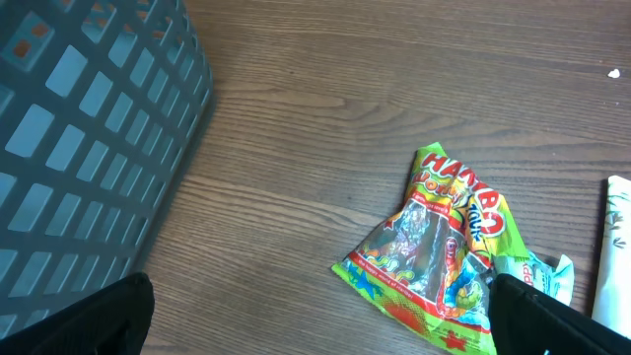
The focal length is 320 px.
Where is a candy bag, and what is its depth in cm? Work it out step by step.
Position in the image: (417, 267)
Edges: (403, 323), (498, 194)
Apparent span = sqrt((498 - 403)**2 + (323 - 194)**2) = 160 px
Real span ~ 13.4 cm
Depth = focal length * real span / apparent span = 320 * 13.4 / 160 = 26.8 cm
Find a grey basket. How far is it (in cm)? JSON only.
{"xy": [108, 99], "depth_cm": 20.3}
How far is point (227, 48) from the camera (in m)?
0.400
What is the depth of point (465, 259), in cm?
25.9
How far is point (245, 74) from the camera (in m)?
0.386
